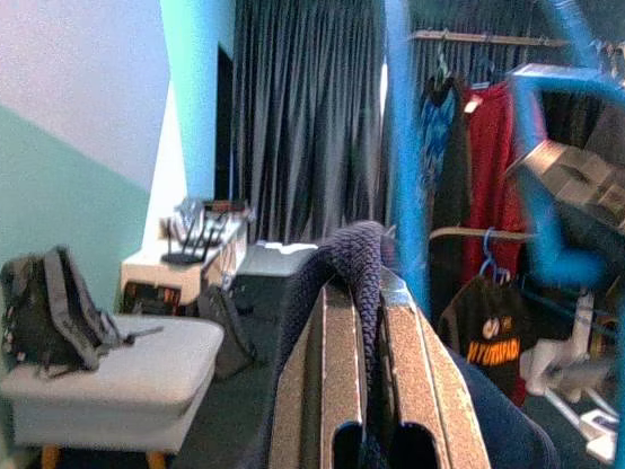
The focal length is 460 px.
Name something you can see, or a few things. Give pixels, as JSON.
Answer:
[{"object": "small cabinet", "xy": [184, 275]}, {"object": "backpack", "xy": [51, 311]}, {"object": "grey padded stool", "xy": [112, 377]}, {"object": "clothes rail", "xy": [484, 38]}]

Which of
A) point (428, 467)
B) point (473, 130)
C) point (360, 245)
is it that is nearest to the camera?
point (428, 467)

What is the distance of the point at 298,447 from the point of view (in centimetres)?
6.5

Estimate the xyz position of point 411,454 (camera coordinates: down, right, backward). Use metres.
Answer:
(0.032, 0.014, -0.067)

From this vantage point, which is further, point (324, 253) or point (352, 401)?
point (324, 253)

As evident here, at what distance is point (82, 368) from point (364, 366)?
1302 mm

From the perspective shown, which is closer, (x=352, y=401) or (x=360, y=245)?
(x=352, y=401)

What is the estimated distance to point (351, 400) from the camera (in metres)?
0.068

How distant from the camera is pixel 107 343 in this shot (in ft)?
4.262

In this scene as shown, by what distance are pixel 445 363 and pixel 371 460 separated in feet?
0.062

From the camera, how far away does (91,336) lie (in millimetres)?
1273

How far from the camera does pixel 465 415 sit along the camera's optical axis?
0.066 meters

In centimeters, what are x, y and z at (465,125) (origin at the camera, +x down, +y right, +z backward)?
(-23.3, 32.8, -96.9)

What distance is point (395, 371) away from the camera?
7.2 cm

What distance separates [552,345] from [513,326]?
0.094m

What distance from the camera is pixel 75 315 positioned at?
1260 mm

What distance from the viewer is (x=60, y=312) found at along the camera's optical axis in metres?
1.188
